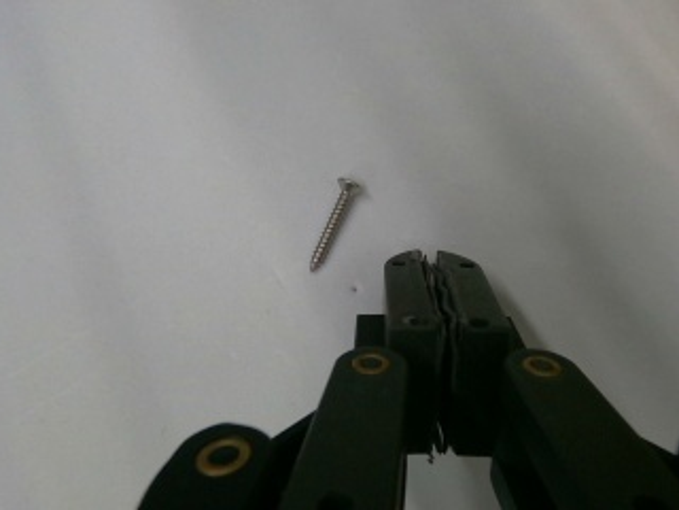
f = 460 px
Going straight from the surface at (x=253, y=222) to the surface at (x=302, y=166) covers 2.0cm.
The camera's distance to the small silver screw at (x=332, y=224) comes out to 12.0cm.
Looking through the camera, the surface at (x=187, y=328) is about 12.1cm away.
The depth of the surface at (x=319, y=379) is 11.2cm.
Looking through the camera, the surface at (x=37, y=389) is about 12.2cm away.
The surface at (x=302, y=166) sits 12.7cm from the camera.
Measured from the camera, the surface at (x=329, y=173) is 12.5cm away.
